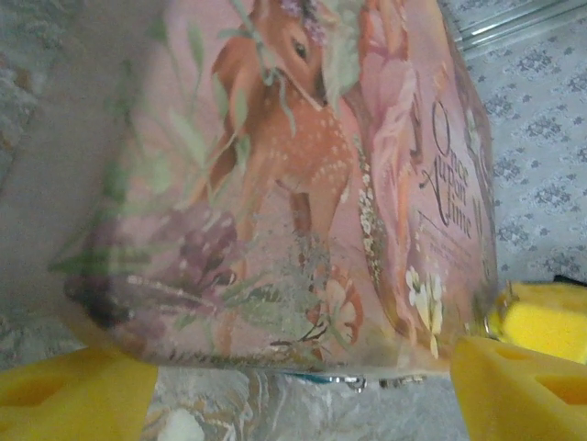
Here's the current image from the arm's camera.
- Compare the depth of point (x=486, y=267) and point (x=376, y=127). Which is farther?
- point (x=486, y=267)
- Point (x=517, y=16) is how far from the camera?
- 57.0 cm
- From where the camera stands, is point (x=212, y=384) or point (x=66, y=383) closer?
- point (x=66, y=383)
- How far away from the viewer does point (x=411, y=73) sit?
- 13.9 cm
- Depth of point (x=512, y=165) from the viewer?
- 59.8 cm
- Now find how far point (x=517, y=16) is from point (x=212, y=384).
- 69.7 cm
